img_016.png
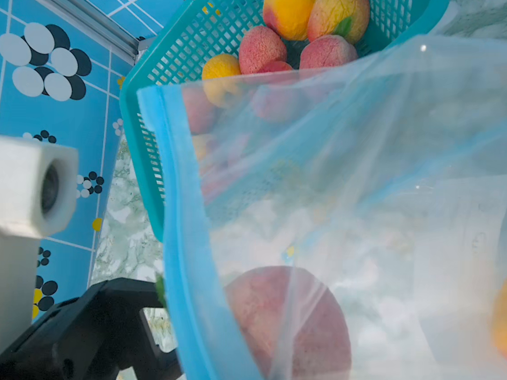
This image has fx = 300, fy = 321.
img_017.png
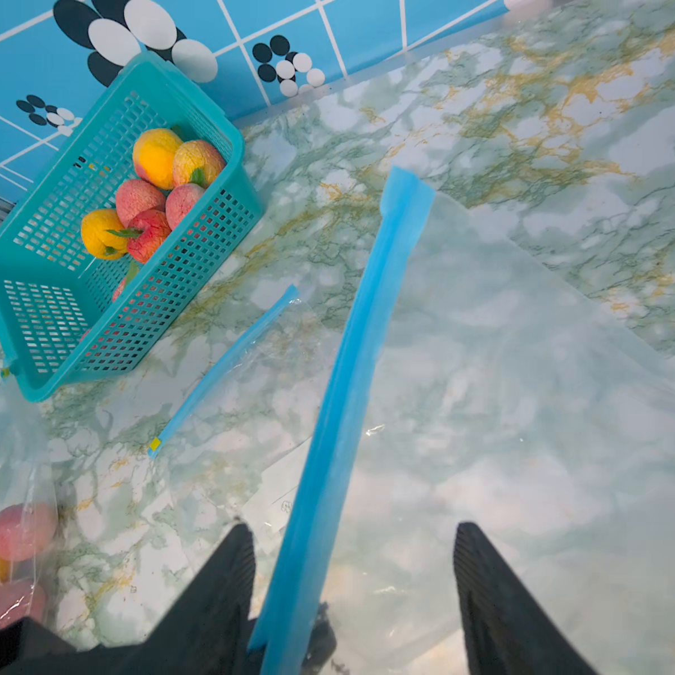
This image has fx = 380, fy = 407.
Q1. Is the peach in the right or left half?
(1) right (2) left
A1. 2

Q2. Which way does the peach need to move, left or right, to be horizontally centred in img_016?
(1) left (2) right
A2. 1

